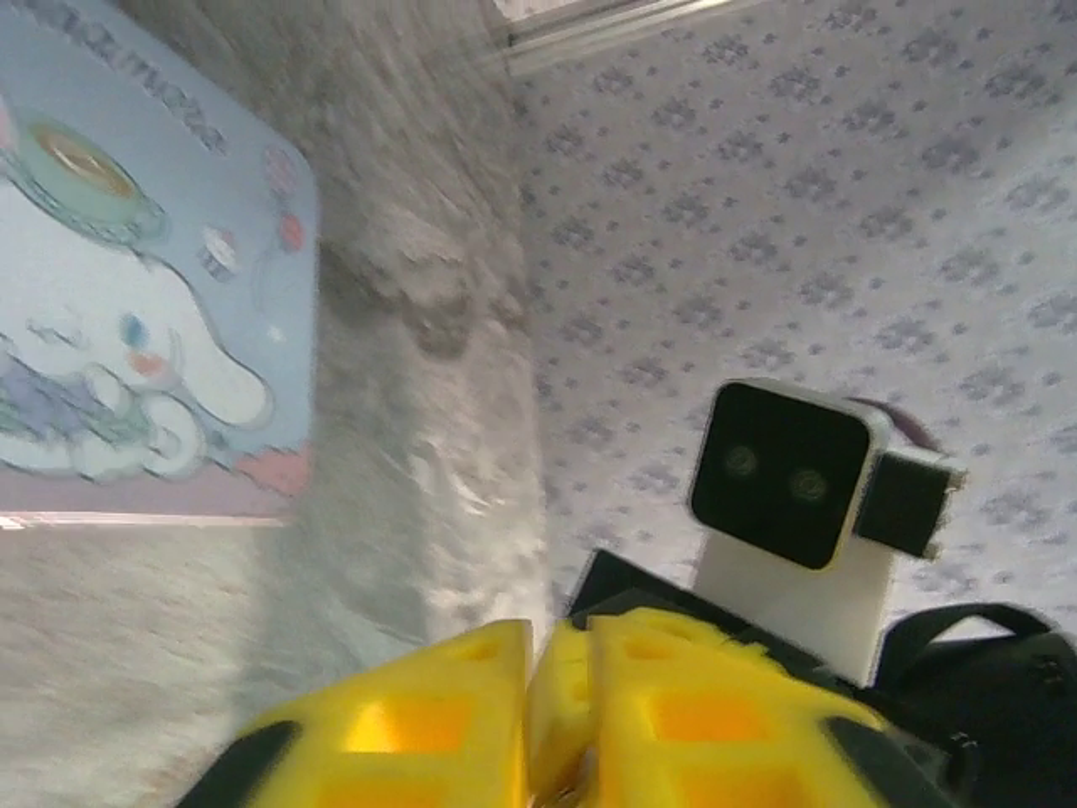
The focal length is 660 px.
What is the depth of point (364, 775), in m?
0.058
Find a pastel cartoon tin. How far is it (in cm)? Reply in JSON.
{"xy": [116, 303], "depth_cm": 15.7}
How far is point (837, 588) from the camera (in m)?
0.165
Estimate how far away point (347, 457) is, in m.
0.363
